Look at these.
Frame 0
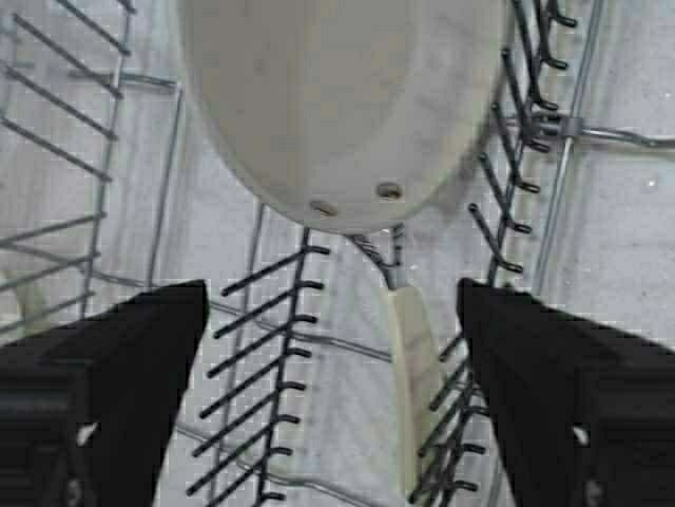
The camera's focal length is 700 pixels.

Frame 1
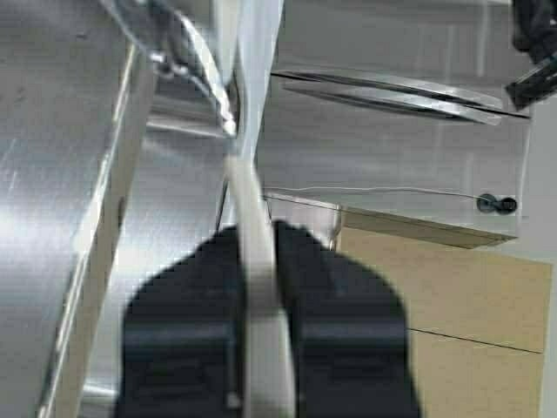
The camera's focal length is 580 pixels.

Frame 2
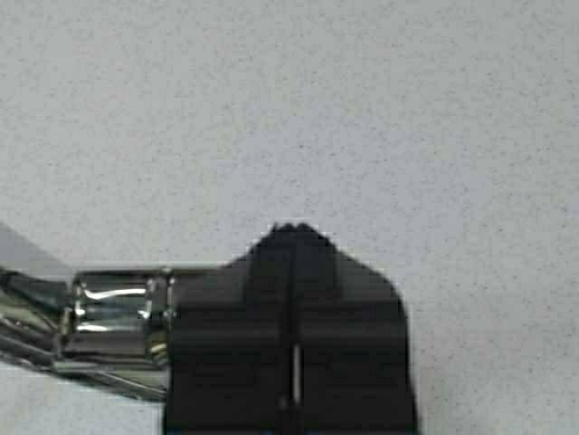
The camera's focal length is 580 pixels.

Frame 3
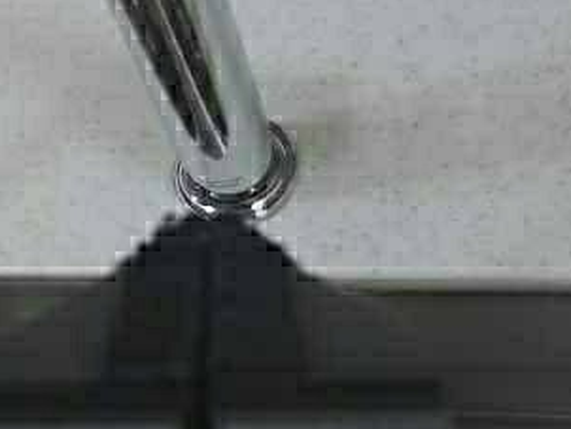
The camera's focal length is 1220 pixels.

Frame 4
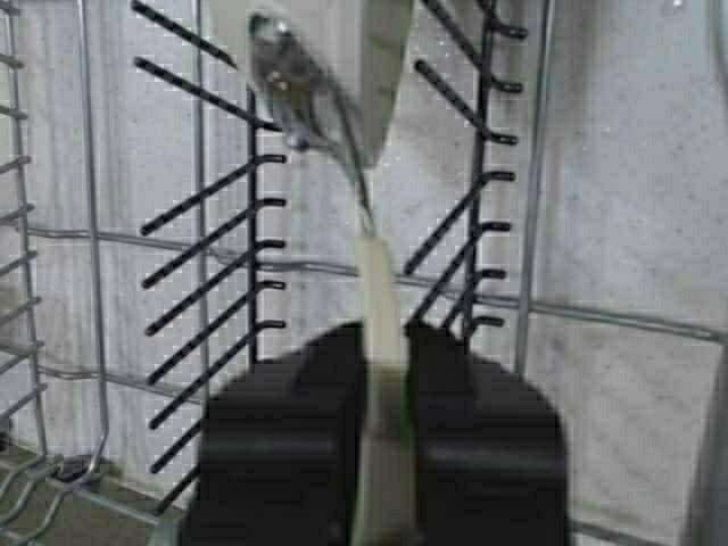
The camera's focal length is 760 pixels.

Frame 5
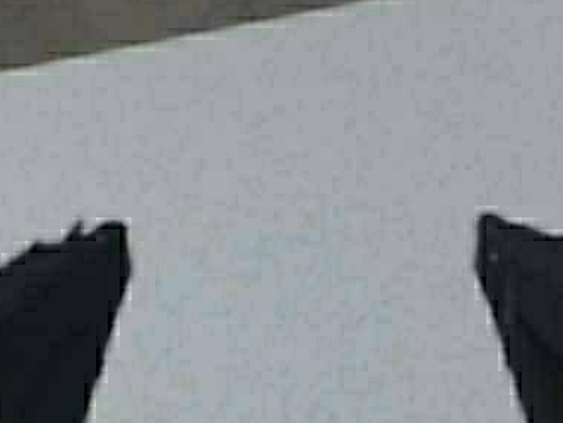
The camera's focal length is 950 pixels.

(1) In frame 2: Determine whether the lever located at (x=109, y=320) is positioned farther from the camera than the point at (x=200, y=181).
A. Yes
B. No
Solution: B. No
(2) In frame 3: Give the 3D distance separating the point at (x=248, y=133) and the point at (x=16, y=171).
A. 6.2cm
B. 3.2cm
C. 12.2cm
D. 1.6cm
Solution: C. 12.2cm
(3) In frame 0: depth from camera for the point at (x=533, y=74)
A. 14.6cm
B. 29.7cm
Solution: B. 29.7cm
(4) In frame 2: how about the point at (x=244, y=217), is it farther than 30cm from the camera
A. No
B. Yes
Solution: B. Yes
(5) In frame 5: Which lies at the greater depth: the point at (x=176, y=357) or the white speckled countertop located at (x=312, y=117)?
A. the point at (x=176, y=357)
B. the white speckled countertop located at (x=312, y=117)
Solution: B. the white speckled countertop located at (x=312, y=117)
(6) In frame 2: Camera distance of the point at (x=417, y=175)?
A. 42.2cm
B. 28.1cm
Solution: A. 42.2cm
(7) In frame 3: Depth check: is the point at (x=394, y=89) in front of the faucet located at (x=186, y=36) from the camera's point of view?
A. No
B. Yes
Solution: A. No
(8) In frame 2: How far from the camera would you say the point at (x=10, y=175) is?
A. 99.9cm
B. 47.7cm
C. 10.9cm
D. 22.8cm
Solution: B. 47.7cm
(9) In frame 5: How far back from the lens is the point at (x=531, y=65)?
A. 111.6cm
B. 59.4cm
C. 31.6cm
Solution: B. 59.4cm
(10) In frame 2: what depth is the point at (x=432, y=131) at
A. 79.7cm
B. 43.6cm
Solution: B. 43.6cm
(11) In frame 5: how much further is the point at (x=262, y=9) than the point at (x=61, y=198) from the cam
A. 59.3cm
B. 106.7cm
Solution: B. 106.7cm
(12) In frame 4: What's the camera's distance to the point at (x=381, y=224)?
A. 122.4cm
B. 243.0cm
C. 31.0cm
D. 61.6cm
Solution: C. 31.0cm
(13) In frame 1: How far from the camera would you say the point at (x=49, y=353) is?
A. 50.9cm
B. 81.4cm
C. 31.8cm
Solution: C. 31.8cm
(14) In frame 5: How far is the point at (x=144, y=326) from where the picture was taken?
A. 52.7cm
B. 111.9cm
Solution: A. 52.7cm
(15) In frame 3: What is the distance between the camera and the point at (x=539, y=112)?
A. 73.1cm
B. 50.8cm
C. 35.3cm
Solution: B. 50.8cm
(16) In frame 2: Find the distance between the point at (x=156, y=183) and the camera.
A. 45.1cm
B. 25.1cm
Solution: A. 45.1cm
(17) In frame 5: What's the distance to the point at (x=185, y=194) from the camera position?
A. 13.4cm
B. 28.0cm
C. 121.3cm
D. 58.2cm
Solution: D. 58.2cm
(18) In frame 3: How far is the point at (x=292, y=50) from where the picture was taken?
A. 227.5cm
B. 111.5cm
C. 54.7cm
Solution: C. 54.7cm
